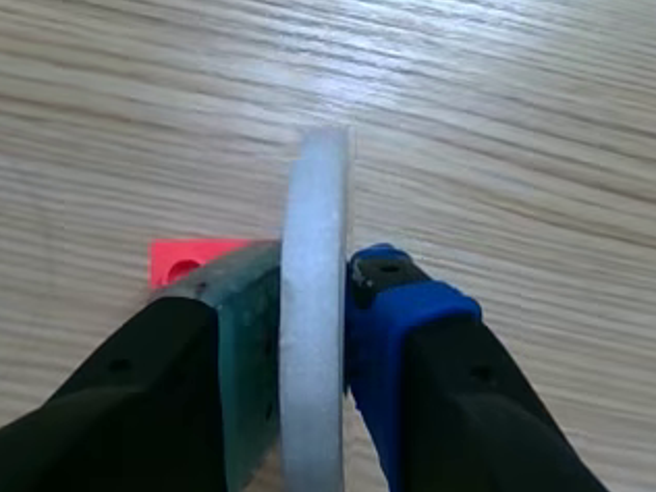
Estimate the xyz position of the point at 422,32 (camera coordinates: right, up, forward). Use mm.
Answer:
(23, 52, 198)

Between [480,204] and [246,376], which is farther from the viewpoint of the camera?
[480,204]

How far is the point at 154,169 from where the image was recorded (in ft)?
0.632

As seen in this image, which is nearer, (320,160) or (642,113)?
(320,160)

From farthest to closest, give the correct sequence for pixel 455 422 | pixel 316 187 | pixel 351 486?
pixel 351 486 > pixel 316 187 > pixel 455 422

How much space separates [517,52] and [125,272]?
109 mm

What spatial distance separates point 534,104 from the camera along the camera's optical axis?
0.664ft

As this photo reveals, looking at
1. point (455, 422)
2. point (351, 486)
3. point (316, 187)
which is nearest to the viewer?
point (455, 422)

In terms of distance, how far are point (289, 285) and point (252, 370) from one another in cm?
2.0

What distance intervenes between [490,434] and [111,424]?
3.6 centimetres

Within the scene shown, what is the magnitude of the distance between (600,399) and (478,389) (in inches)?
4.96

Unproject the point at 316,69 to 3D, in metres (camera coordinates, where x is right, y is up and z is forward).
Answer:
(-0.002, 0.042, 0.195)

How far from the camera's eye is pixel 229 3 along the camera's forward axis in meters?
0.197

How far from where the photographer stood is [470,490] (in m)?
0.077

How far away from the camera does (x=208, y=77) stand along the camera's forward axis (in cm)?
19.5

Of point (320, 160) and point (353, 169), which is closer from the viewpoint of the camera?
point (320, 160)

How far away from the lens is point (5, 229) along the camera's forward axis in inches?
7.38

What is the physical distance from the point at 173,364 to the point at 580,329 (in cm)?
13.6

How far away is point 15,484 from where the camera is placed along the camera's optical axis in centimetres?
6.9

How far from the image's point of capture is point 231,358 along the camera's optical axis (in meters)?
0.105

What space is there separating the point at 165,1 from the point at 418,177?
0.073 metres

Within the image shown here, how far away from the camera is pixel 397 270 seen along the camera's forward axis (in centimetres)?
11.2

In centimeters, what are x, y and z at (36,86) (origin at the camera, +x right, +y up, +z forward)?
(-6.6, 3.6, 19.1)
